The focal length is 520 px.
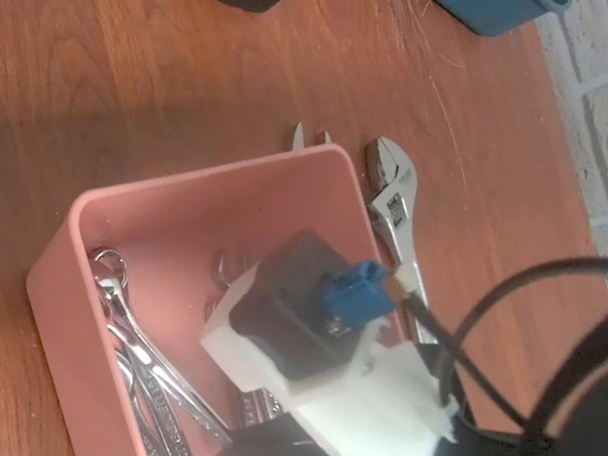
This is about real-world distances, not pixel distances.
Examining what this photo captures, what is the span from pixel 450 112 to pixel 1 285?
445 millimetres

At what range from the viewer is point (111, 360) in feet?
0.527

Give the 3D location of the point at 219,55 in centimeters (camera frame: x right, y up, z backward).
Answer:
(-5.8, 10.4, -34.9)

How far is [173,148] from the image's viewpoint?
0.305m

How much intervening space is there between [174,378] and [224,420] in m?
0.040

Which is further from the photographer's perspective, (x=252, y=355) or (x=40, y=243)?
(x=40, y=243)

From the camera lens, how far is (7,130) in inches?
9.13

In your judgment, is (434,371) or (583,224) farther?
(583,224)

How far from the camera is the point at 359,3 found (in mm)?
481

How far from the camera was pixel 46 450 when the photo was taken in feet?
0.692

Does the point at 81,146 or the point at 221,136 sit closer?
the point at 81,146

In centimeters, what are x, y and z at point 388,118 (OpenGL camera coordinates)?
(6.1, 8.2, -47.6)

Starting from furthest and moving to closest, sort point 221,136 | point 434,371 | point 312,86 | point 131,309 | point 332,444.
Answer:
point 312,86 → point 221,136 → point 131,309 → point 434,371 → point 332,444

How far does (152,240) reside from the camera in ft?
0.898

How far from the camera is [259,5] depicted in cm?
37.0

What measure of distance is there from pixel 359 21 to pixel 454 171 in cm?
15.3

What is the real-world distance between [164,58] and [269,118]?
0.086 m

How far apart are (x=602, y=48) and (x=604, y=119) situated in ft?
0.244

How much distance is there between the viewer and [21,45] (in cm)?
24.8

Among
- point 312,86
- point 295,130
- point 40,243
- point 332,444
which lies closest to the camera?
point 332,444

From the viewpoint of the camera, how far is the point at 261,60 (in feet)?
1.242

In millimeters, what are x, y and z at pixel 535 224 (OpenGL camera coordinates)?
(223, -2, -628)
